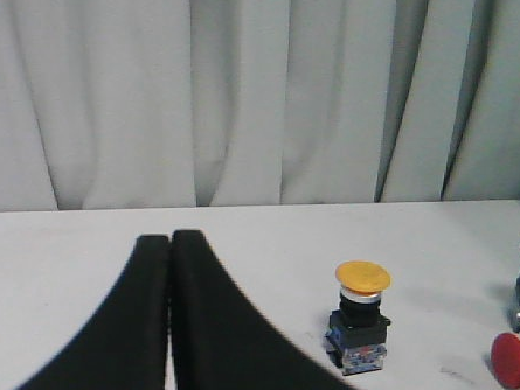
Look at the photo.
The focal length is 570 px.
Q1. Which way, right or left in the image, would the red cap at (510, 353) be shoved if the yellow button at (364, 277) were pushed straight into it?
A1. Right

Q2. For someone facing the camera, would it be right to tell them the yellow button at (364, 277) is on their right compared to the red cap at (510, 353)?
A2. Yes

